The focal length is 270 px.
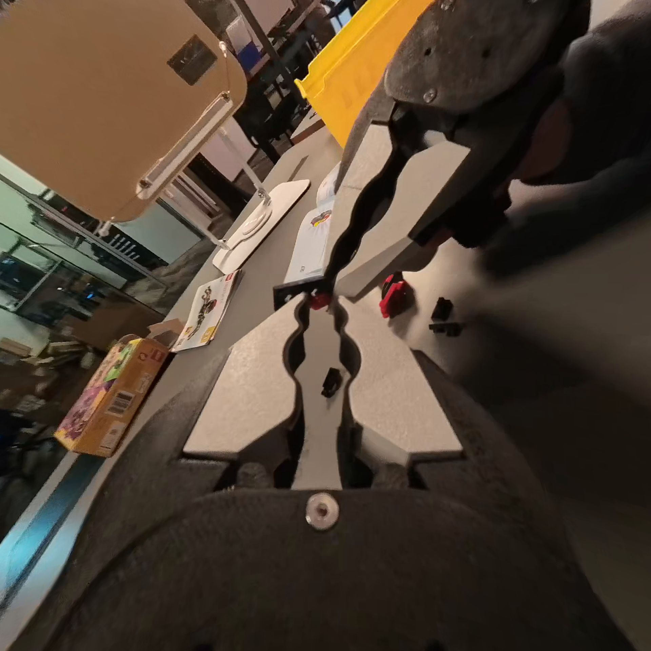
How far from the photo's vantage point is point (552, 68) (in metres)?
0.098

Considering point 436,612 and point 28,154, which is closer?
point 436,612

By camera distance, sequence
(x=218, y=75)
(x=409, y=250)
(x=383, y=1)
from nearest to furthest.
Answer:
(x=409, y=250), (x=218, y=75), (x=383, y=1)

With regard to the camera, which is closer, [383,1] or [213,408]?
[213,408]

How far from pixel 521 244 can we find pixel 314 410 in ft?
0.592

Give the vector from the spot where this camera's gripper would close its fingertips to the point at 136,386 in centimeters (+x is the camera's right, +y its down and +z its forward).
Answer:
(-27.0, 10.3, 23.8)

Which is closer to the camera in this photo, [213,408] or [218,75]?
[213,408]

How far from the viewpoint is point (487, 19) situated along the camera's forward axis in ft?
0.363

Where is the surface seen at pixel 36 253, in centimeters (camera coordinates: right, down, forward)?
(-480.1, -119.5, 453.1)

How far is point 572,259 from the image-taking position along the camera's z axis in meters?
0.154

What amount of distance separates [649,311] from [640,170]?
3.85 inches

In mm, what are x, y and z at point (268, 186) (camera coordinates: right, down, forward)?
(-138, -334, 659)

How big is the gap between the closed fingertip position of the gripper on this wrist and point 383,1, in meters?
0.647

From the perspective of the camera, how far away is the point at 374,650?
1.44 inches

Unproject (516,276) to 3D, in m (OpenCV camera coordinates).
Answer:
(0.118, -0.030, 0.168)

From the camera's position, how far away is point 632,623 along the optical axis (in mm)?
84

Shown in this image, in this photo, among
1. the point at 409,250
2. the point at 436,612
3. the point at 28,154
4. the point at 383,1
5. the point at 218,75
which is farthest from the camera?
the point at 383,1

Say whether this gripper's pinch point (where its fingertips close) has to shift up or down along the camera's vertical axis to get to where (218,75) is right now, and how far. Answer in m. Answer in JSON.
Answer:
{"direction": "up", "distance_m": 0.383}

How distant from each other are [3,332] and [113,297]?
4.495m

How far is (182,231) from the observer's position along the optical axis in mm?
3990

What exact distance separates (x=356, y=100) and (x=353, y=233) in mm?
375

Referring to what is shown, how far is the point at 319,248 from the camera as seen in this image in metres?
0.326

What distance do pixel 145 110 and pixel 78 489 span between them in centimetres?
53.8

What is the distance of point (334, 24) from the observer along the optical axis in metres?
3.739

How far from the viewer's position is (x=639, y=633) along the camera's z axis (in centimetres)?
8.3

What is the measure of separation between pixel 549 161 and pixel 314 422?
8.16 inches

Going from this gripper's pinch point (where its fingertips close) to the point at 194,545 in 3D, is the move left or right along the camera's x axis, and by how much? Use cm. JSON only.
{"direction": "left", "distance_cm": 2.2}
